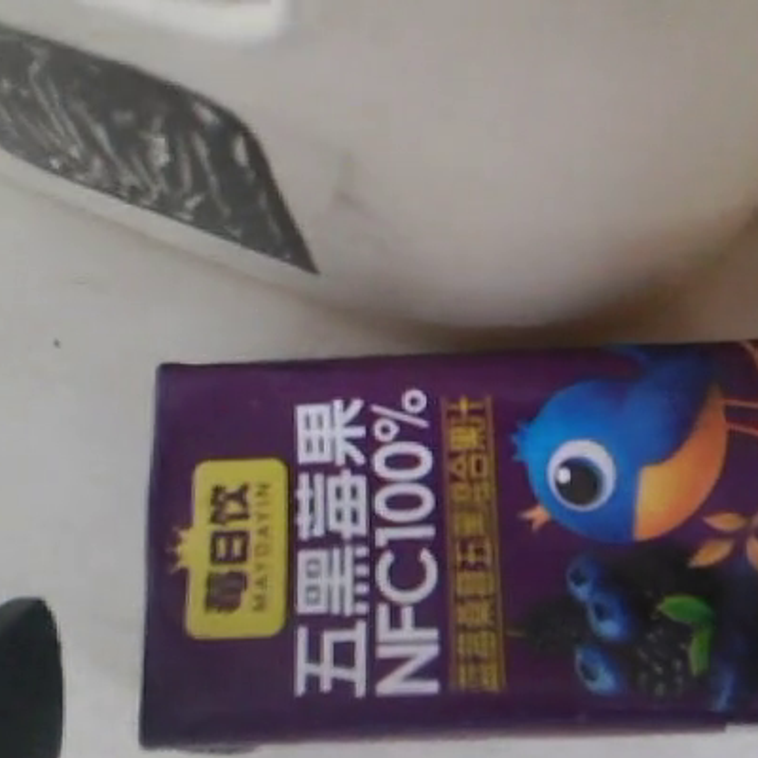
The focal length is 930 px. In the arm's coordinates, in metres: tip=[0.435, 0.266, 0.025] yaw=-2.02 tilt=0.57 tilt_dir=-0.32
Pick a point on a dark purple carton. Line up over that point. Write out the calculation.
Dark purple carton: pixel (470, 548)
Spot straight below the gripper: (445, 661)
Gap right in the image ~ 0.003 m
Gap up in the image ~ 0.014 m
Image right, in the arm's axes = (cos(yaw), sin(yaw)) = (cos(-2.02), sin(-2.02)) = (-0.434, -0.901)
Image up, in the arm's axes = (-sin(yaw), cos(yaw)) = (0.901, -0.434)
Move = gap right * image right + gap up * image up = 0.003 * (-0.434, -0.901) + 0.014 * (0.901, -0.434) = (0.011, -0.009) m
Target = tip + move = (0.435, 0.266) + (0.011, -0.009) = (0.446, 0.257) m
Distance to move = sqrt(0.011**2 + (-0.009)**2) = 0.014 m
Lined up to begin with (within 0.02 m)? 0.014 < 0.02, so yes
